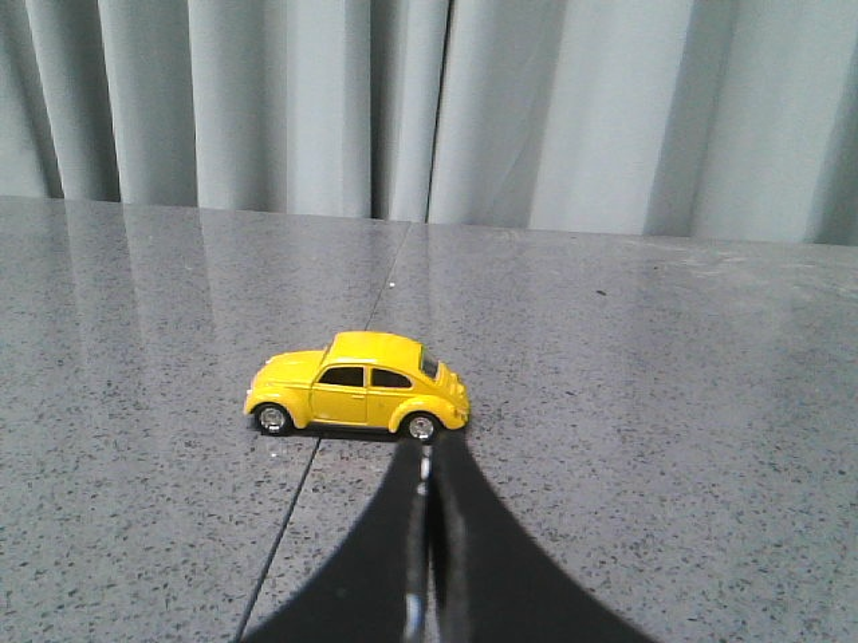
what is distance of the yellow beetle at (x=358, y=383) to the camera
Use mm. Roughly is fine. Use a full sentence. The picture puts the yellow beetle at (x=358, y=383) at a depth of 300 millimetres.
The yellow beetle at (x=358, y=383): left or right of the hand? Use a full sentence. The yellow beetle at (x=358, y=383) is positioned to the gripper's left.
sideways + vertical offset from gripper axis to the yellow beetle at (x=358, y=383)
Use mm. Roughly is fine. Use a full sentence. To line the gripper up with the yellow beetle at (x=358, y=383) in its own frame, it should move 34 millimetres left and 68 millimetres down.
